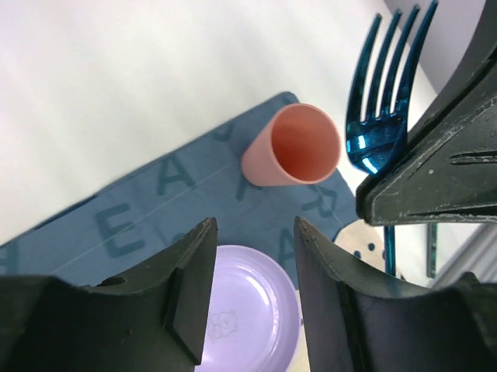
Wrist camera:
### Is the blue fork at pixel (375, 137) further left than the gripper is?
No.

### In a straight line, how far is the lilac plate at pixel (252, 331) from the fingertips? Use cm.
30 centimetres.

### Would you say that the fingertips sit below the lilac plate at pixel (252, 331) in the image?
No.

